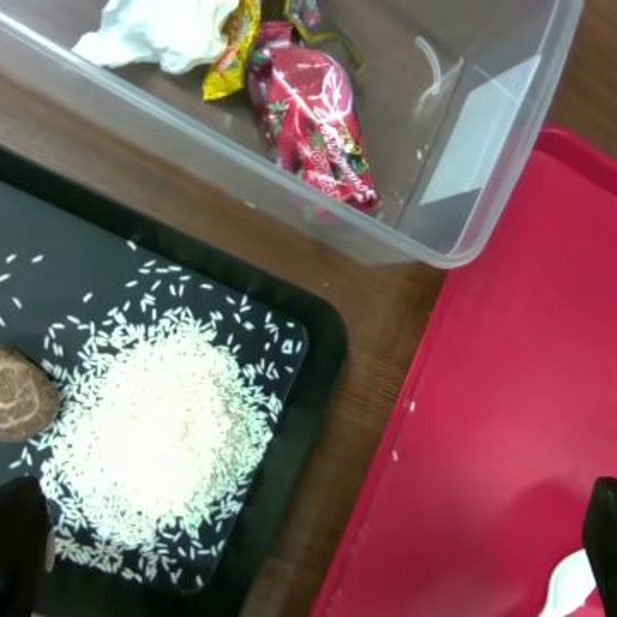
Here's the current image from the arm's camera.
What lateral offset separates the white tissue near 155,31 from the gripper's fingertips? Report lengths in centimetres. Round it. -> Roughly 9 centimetres to the left.
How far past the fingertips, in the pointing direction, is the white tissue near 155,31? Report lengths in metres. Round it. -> Still 0.25 metres.
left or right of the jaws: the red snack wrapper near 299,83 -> The answer is left.
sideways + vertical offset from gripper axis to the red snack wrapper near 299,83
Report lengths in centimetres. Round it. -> It's 1 centimetre to the left and 5 centimetres up in the gripper's frame.
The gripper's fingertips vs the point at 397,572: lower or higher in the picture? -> The gripper's fingertips are higher in the picture.
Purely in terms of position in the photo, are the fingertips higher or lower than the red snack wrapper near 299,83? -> The fingertips are lower in the photo.
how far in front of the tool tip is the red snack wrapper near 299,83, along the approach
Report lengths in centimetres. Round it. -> The red snack wrapper near 299,83 is 25 centimetres ahead.
